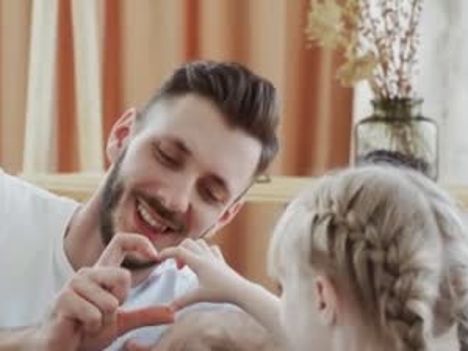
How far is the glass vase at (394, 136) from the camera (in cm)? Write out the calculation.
Edges: (353, 138), (438, 138)
Real size ≈ 13.7 cm
Size in pixels = 438 − 353 = 85 px
Focal length ≈ 1290 px
Depth = focal length × real size ÷ size in pixels = 1290 × 13.7 ÷ 85 = 207.9 cm
